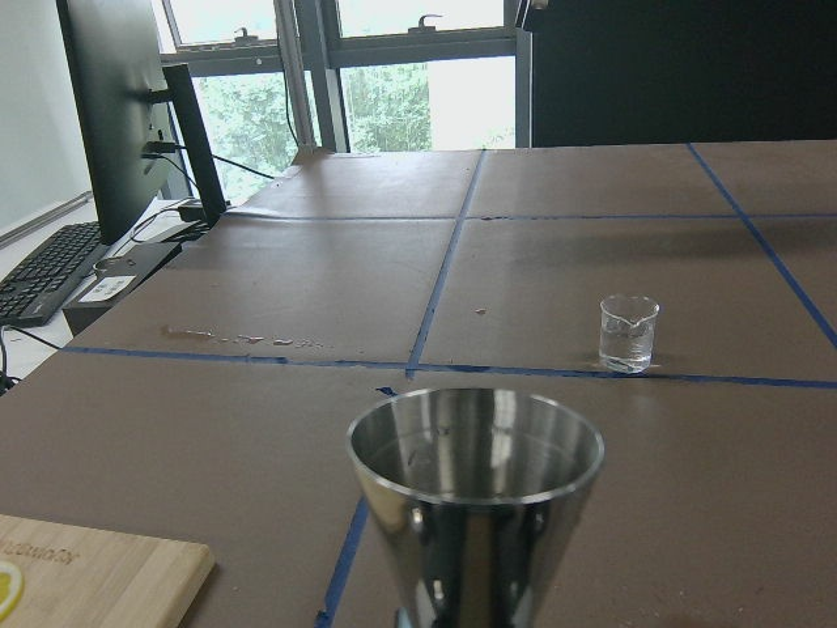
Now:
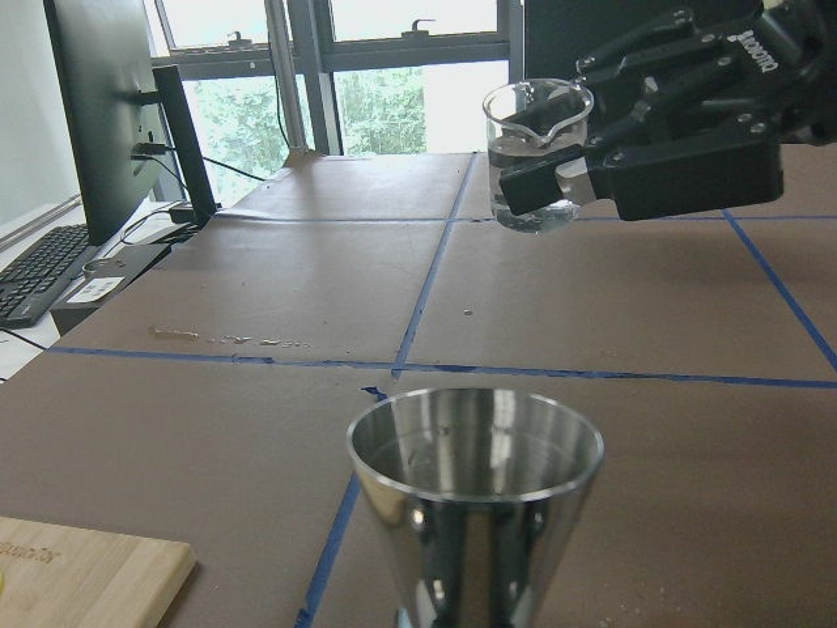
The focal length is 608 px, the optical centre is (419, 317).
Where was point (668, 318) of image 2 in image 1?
[682, 318]
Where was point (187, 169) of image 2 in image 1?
[197, 167]
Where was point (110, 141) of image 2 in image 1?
[121, 140]
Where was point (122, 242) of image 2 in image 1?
[132, 240]
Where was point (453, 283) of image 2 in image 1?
[464, 282]
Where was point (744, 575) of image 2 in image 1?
[763, 577]
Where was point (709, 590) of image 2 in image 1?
[728, 593]
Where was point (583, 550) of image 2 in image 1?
[601, 552]
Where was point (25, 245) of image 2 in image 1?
[34, 243]
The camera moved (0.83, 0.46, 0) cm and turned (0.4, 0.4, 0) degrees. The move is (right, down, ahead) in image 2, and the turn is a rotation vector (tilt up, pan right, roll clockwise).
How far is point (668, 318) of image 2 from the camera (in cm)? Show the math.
Match in image 1: (682, 318)
Lens distortion: small
Without the rotation = (682, 318) rotated by (-0.4, -0.4, 0) degrees = (677, 322)
Parallax in x = 677 - 668 = 9 px, too small to triangulate
Depth by eye ≈ 63.5 cm
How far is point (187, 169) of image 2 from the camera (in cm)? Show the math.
Match in image 1: (197, 167)
Lens distortion: small
Without the rotation = (197, 167) rotated by (-0.4, -0.4, 0) degrees = (193, 171)
Parallax in x = 193 - 187 = 6 px, too small to triangulate
Depth by eye ≈ 106.3 cm
